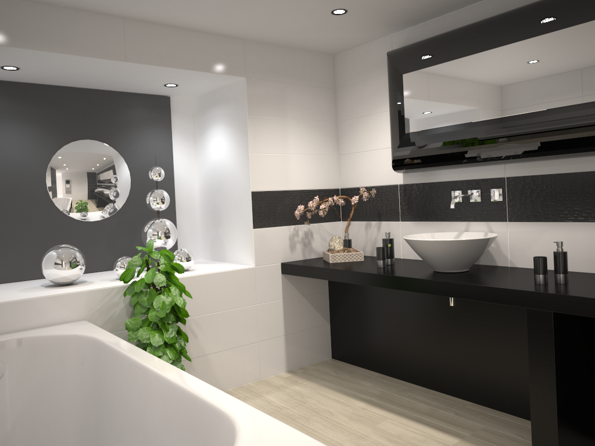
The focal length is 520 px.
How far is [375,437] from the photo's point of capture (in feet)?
9.28

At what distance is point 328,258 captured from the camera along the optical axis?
3885 millimetres

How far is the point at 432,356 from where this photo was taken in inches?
136

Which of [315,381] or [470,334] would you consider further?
[315,381]

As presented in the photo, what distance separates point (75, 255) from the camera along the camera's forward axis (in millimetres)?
3258

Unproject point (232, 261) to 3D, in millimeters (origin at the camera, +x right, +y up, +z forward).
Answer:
(-516, -439, 4069)

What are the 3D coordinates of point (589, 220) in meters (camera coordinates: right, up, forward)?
(1.60, -0.08, 2.82)

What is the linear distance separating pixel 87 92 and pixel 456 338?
318 cm

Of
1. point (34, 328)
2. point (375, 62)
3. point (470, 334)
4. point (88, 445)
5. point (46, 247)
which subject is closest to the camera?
point (88, 445)

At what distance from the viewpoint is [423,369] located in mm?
3524

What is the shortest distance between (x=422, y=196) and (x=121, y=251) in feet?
7.65

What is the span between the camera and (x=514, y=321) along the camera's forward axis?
2.99m

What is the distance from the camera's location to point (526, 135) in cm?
283

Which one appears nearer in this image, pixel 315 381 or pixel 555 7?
pixel 555 7

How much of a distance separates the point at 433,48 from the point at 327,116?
3.99 ft

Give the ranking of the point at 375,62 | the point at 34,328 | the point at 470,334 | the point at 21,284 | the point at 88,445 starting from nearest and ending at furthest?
the point at 88,445, the point at 34,328, the point at 470,334, the point at 21,284, the point at 375,62

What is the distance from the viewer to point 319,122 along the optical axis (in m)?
4.24

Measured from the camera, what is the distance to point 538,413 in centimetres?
241

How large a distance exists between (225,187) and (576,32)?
2596 mm

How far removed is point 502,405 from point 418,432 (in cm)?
59

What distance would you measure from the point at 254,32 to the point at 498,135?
1.82m

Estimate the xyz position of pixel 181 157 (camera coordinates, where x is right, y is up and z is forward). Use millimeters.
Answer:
(-988, 413, 4387)

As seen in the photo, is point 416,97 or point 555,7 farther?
point 416,97
